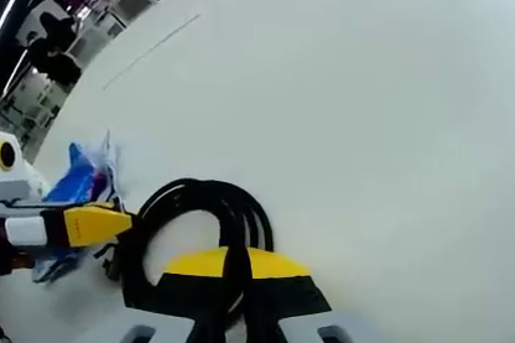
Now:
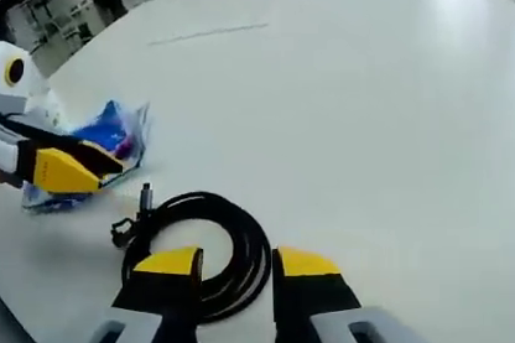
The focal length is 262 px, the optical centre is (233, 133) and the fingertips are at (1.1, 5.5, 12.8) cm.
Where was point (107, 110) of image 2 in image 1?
[72, 156]
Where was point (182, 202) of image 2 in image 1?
[157, 202]
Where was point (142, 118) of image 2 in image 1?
[106, 146]
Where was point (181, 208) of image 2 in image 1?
[158, 211]
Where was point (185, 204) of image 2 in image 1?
[161, 204]
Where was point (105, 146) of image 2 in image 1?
[82, 191]
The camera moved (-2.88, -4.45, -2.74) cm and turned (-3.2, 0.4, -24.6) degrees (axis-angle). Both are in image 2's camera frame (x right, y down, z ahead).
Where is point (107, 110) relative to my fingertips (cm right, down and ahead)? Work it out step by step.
Same point in image 1: (72, 156)
Lens distortion: too large to triangulate
Estimated depth ~ 29.5 cm
Right of the camera ~ -15.6 cm
Down from the camera ~ -2.8 cm
Offset = (right, down, depth) - fingertips = (-15.6, -2.8, 29.5) - (1.1, 5.5, 12.8) = (-16.7, -8.3, 16.7) cm
Between the fingers? no
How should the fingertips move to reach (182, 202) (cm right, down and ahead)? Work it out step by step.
Same point in image 1: (157, 202)
Lens distortion: small
Without the rotation = (157, 202) rotated by (3.2, -0.4, 24.6) degrees = (137, 149)
Disparity in y = 149 - 202 = -53 px
Pixels from centre = 149 - 133 = 16 px
Depth = (focal length * move down - pixels from centre * move ahead) / disparity = (262 * (-4.45) - 16 * (-2.74)) / (-53) = (-1165.9 - (-43.84)) / (-53) = -1122.06 / (-53) = 21.2 cm
Right of the camera ~ -4.3 cm
Down from the camera ~ 5.8 cm
Offset = (right, down, depth) - fingertips = (-4.3, 5.8, 21.2) - (1.1, 5.5, 12.8) = (-5.4, 0.3, 8.4) cm
Between the fingers? no
